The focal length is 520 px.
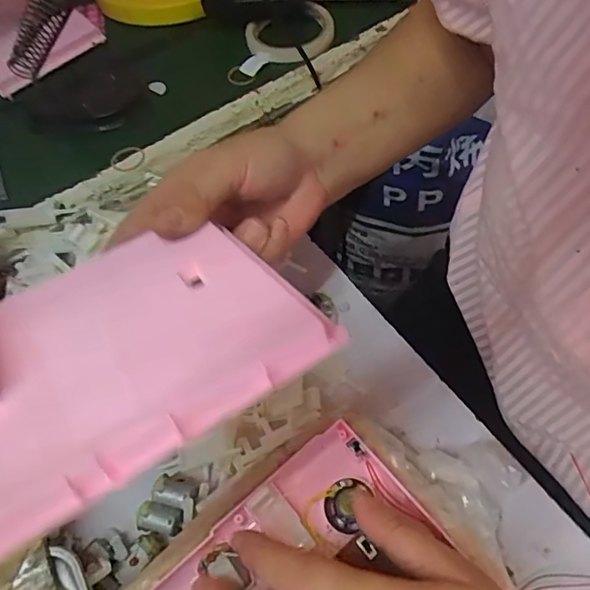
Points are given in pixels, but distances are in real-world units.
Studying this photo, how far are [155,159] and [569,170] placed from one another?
0.35 m

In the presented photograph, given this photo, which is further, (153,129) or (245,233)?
(153,129)

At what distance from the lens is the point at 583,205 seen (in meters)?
0.23

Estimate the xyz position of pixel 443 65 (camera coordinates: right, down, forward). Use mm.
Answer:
(106, -164, 361)

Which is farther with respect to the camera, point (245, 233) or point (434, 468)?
point (434, 468)

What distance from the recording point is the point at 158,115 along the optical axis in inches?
20.52

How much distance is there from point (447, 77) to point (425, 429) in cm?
24.8

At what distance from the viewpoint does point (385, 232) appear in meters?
0.87

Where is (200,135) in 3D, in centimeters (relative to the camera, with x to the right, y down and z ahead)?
(-8.7, -14.8, 48.0)

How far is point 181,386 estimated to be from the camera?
0.578 feet

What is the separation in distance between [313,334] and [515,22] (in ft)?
0.53

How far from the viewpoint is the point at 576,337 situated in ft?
0.83

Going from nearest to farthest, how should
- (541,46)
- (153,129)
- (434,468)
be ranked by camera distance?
(541,46) < (434,468) < (153,129)

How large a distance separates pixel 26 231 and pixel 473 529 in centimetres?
39.6

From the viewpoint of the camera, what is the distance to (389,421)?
13.72 inches

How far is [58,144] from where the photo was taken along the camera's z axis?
530 mm

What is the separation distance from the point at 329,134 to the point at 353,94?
0.04 metres

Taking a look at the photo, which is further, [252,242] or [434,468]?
[434,468]

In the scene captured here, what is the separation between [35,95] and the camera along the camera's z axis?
533mm

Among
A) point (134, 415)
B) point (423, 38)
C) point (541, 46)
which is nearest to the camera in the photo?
point (134, 415)

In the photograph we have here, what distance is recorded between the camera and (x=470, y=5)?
295mm

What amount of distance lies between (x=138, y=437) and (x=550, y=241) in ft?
0.66

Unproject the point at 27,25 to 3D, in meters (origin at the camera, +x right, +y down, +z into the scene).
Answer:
(-0.234, -0.236, 0.454)
